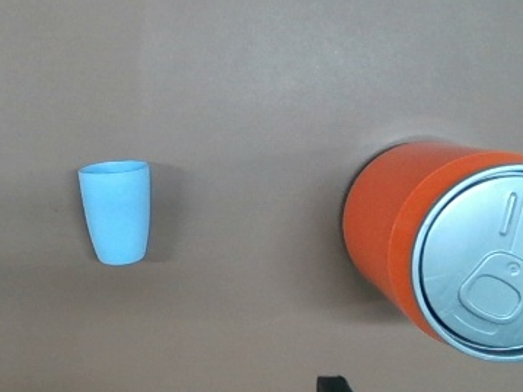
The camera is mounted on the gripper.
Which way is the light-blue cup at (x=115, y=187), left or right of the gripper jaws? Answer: Left
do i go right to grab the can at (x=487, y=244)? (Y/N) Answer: Y
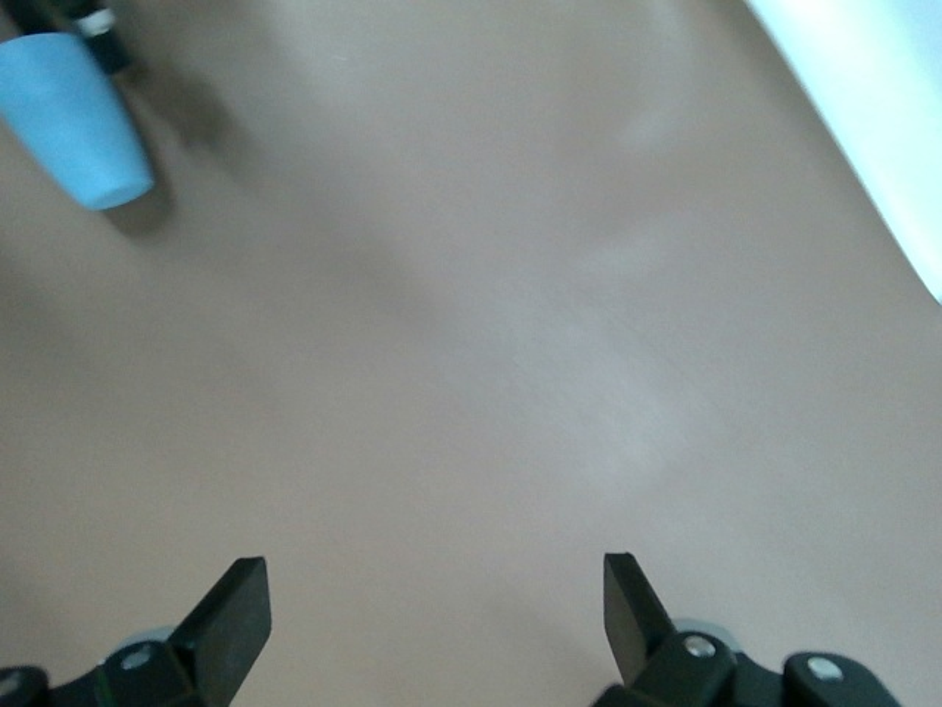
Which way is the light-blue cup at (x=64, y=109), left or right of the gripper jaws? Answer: Left
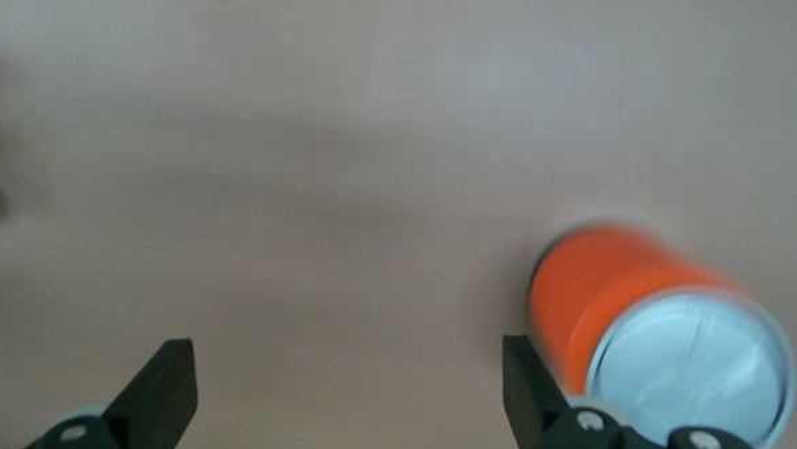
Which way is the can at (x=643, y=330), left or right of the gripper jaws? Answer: Right
